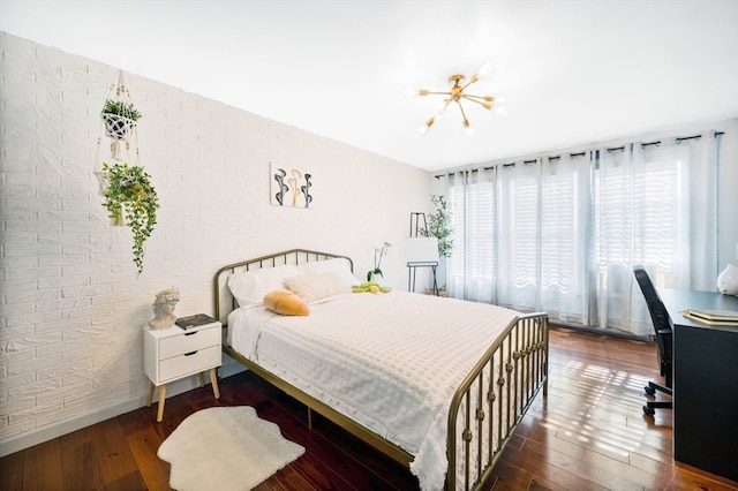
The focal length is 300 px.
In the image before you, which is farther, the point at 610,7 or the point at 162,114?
the point at 162,114

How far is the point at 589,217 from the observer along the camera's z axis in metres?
3.93

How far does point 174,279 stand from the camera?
8.05 ft

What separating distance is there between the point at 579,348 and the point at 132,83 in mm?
5024

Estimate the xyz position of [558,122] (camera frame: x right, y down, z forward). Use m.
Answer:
(2.07, -1.34, 3.22)

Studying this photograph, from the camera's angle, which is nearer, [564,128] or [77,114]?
[77,114]

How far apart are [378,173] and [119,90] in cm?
308

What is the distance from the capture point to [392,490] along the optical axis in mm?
1534

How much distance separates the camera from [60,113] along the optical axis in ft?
6.41

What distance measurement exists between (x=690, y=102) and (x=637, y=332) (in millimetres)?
2558

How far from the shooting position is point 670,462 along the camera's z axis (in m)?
1.72

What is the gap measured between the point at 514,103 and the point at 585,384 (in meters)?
2.62

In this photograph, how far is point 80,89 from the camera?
2.03m

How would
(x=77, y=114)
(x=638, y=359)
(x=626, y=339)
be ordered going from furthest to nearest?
(x=626, y=339)
(x=638, y=359)
(x=77, y=114)

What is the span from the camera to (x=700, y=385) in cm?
168

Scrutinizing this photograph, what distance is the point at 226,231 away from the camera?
2.78m

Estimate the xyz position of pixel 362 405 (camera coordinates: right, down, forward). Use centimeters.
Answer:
(-3, 83, 154)

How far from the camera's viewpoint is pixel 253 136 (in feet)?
9.68

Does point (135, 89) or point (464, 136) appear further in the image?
point (464, 136)

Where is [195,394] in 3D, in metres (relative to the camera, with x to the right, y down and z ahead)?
(-1.46, 1.25, 2.48)

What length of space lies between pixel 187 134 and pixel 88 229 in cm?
104

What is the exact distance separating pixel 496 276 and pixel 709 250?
2292mm

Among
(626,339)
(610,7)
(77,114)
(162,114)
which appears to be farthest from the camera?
(626,339)
